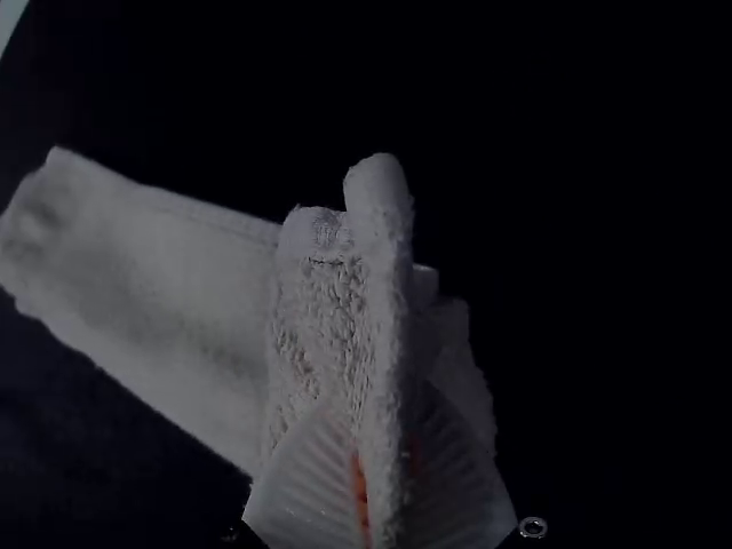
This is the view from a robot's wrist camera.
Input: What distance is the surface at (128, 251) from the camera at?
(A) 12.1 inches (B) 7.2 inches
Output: A
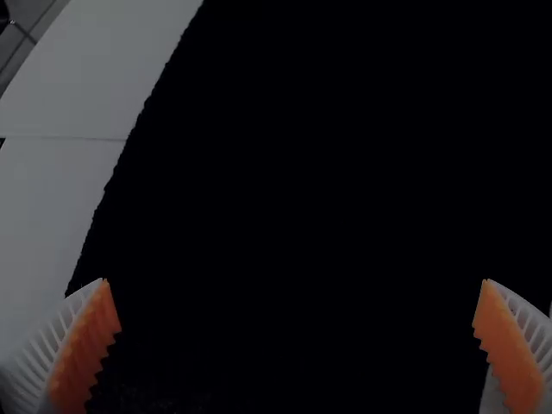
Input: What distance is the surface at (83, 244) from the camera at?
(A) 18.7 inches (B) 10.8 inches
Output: B
